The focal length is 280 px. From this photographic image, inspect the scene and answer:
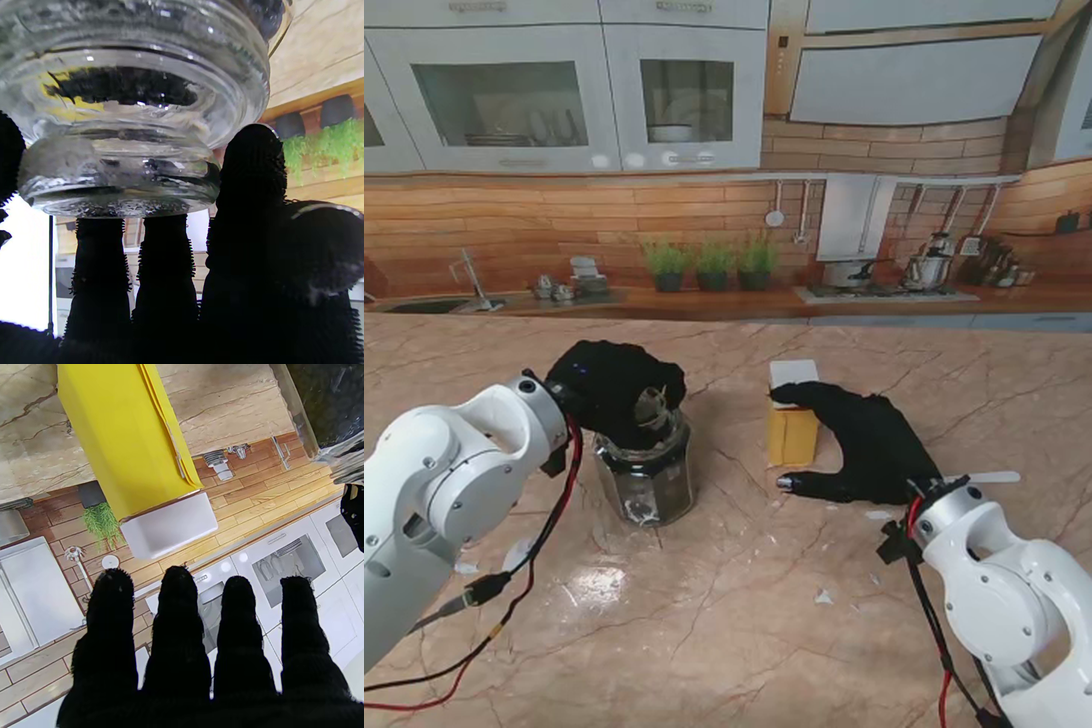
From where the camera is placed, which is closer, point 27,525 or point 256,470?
point 27,525

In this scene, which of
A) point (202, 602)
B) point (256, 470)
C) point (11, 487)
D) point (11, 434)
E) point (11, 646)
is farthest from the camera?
point (256, 470)

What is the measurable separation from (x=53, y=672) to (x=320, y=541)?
0.718m

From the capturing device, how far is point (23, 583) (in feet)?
1.735

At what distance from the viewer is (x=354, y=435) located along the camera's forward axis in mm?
190

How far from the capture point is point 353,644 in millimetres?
720

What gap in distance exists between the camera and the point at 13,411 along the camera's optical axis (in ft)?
0.753

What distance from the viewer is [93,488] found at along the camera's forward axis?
0.600 metres

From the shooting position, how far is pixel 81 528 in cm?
57.5

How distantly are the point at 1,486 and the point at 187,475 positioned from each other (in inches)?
10.45

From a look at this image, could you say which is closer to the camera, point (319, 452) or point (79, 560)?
point (319, 452)

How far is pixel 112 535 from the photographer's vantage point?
59.0 centimetres

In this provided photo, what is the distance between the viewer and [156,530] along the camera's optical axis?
196 mm

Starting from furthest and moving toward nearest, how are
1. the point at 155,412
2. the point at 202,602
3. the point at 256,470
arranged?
the point at 256,470 > the point at 202,602 > the point at 155,412

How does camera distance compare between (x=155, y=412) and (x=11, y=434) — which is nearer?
(x=155, y=412)

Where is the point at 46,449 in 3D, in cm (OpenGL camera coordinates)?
(-13.5, 9.9, -30.6)

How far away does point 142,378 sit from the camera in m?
0.186

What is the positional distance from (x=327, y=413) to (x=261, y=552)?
1.700ft

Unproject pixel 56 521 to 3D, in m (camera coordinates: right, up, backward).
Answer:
(-0.232, 0.048, -0.567)

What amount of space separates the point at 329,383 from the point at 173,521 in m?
0.154

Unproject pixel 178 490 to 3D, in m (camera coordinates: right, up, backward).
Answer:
(-0.002, 0.038, -0.194)

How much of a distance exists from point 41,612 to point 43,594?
3.0cm

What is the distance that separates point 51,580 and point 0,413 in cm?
36.7
